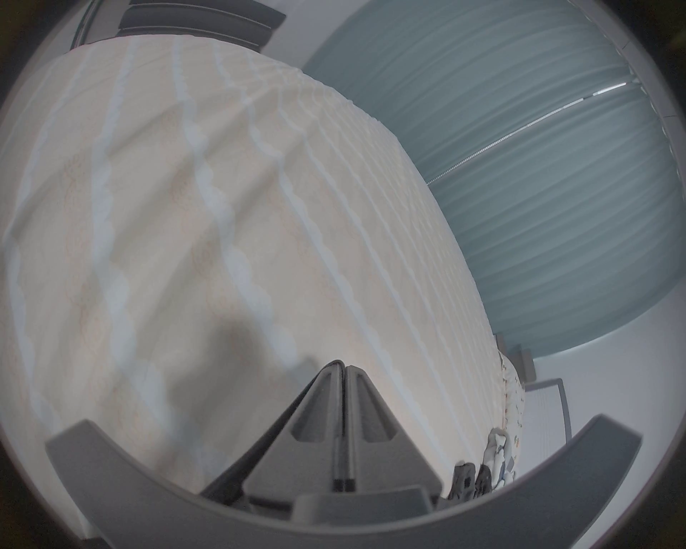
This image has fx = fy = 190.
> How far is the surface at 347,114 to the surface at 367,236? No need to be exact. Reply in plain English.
The actual distance between the surface at 347,114 and the surface at 367,236 is close to 45 centimeters.
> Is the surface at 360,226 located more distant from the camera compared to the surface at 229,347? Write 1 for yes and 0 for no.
1
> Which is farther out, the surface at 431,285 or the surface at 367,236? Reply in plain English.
Between the surface at 431,285 and the surface at 367,236, the more distant from the lens is the surface at 431,285.
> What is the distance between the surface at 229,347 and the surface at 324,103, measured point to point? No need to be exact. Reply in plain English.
The Euclidean distance from the surface at 229,347 to the surface at 324,103 measures 50 centimeters.
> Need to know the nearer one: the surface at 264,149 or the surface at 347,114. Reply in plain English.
In this photo, of the surface at 264,149 and the surface at 347,114, the one closer to the camera is the surface at 264,149.
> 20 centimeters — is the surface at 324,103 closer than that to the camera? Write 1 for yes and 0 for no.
0
